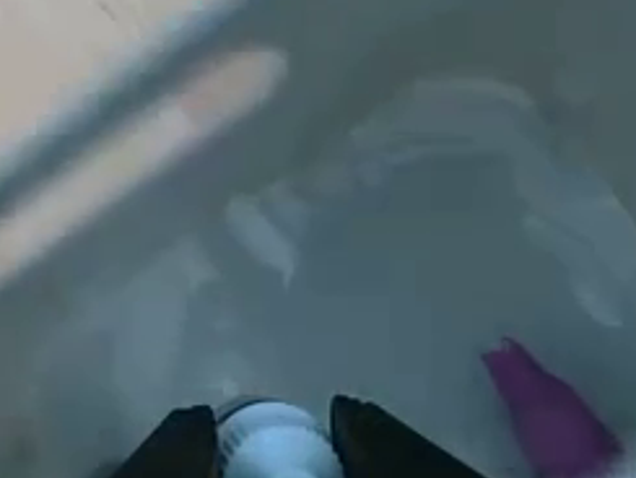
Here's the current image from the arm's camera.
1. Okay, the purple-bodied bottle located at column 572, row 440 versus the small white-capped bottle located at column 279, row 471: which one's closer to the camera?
small white-capped bottle
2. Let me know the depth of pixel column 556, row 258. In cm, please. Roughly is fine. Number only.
15
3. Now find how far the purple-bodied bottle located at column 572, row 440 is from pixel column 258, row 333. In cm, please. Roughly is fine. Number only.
6
